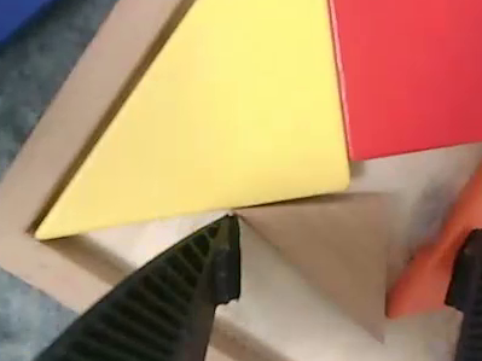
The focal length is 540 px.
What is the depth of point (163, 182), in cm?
12.2
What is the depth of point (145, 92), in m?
0.118
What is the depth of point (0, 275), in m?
0.129
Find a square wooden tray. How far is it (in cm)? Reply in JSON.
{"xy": [289, 359], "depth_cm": 13.7}
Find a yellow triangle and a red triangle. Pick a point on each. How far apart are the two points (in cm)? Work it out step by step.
Yellow triangle: at (230, 123), depth ≈ 12.0 cm
Red triangle: at (453, 60), depth ≈ 11.7 cm
Offset in the image plane ≈ 5.0 cm
Depth offset = 12.0 − 11.7 = 0.3 cm
Distance = √(offset in the image plane² + depth offset²) = √(5.0² + 0.3²) = 5.0 cm
